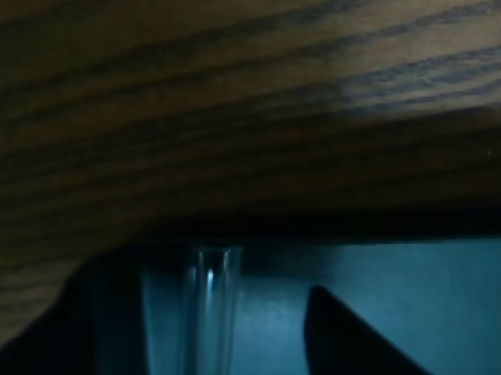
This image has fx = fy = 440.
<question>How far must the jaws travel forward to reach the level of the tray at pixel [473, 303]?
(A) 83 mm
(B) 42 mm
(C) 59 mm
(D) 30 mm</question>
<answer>D</answer>
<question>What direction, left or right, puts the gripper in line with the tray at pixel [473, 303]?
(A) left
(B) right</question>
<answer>B</answer>
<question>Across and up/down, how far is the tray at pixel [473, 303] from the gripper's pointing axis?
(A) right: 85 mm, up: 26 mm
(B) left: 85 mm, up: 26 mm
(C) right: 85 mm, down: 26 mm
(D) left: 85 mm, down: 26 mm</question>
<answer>C</answer>
